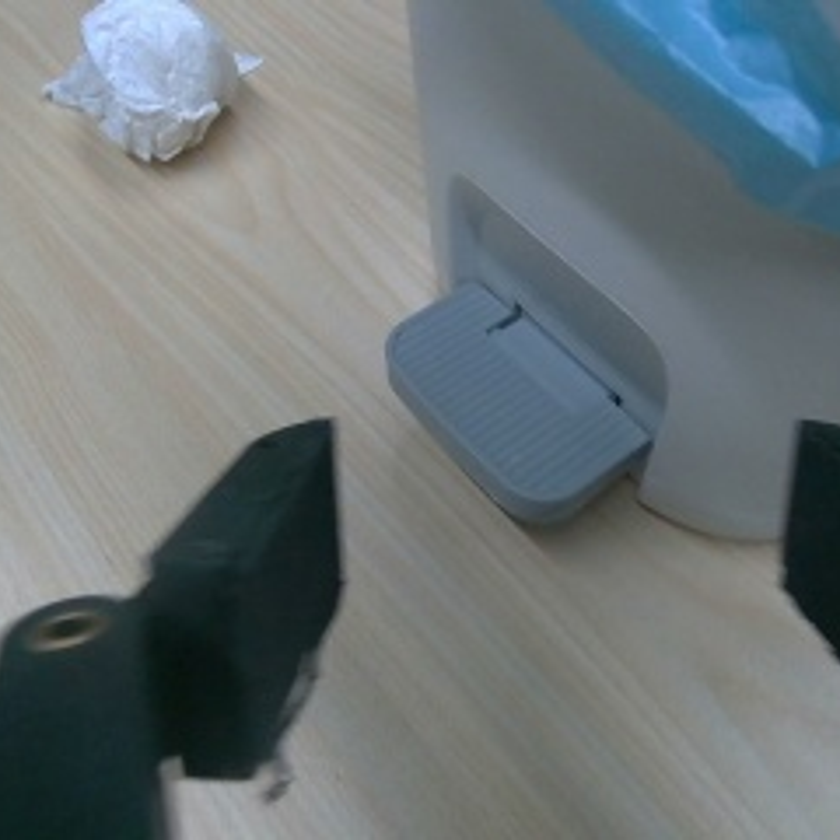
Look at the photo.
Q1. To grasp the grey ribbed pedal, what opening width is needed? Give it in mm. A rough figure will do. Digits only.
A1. 41

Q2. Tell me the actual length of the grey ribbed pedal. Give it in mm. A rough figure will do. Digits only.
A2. 67

